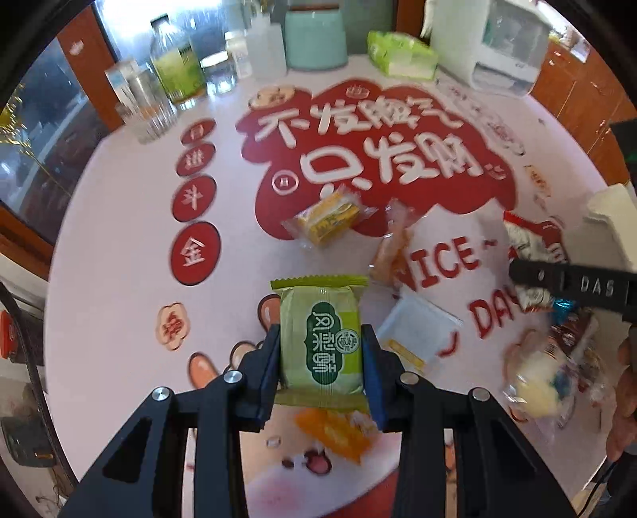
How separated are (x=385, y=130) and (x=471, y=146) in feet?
0.386

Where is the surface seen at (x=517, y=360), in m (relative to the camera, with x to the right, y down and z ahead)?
(0.171, 0.077, 0.145)

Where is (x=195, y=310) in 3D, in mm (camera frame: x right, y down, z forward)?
(-97, 33, 178)

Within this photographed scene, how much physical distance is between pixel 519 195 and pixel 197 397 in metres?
0.343

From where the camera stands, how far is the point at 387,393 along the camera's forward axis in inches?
2.75

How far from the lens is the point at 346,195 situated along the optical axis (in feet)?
0.628

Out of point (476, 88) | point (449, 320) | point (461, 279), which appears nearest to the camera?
point (449, 320)

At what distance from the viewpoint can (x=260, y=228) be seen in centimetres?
20.4

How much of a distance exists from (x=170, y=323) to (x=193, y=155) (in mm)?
204

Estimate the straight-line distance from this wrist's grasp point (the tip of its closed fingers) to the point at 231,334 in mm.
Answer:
76

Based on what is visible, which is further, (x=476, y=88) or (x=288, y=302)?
(x=476, y=88)

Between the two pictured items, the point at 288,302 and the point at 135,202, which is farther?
the point at 135,202

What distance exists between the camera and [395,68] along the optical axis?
0.981ft

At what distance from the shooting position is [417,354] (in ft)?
0.460

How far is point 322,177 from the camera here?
22.2 centimetres

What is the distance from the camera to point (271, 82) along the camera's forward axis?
1.046 ft

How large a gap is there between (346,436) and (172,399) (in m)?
0.107

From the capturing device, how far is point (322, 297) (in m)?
0.112

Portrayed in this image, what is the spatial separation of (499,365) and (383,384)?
0.151m

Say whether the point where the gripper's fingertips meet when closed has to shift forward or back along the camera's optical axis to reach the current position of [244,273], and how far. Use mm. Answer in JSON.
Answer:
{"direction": "forward", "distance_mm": 58}

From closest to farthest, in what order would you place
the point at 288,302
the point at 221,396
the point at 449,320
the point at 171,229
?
the point at 221,396
the point at 288,302
the point at 449,320
the point at 171,229

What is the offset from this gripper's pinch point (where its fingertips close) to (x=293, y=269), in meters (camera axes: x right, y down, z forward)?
(-0.018, -0.035, 0.057)

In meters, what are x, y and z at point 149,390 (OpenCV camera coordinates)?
(-0.142, 0.102, 0.153)

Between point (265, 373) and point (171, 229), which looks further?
point (171, 229)

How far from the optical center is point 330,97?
0.284m

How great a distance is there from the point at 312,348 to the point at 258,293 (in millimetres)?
94

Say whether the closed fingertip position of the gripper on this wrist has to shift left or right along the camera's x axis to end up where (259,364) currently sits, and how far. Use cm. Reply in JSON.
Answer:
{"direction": "left", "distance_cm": 2.1}
